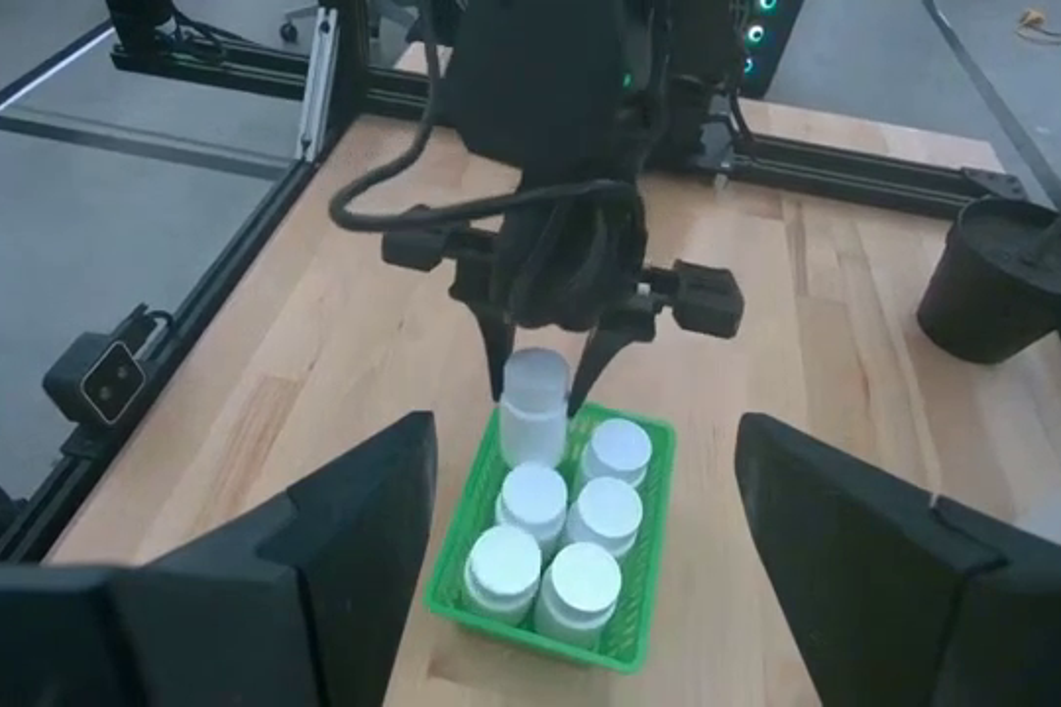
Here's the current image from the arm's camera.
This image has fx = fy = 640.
Estimate the width of the bottle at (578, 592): is it below 8.6cm?
Yes.
what move in the camera's directions, left/right, up/down and forward/back, gets the basket at (617, 654) to where the bottle at (578, 592) is?
Left 2.0cm, up 3.3cm, back 0.4cm.
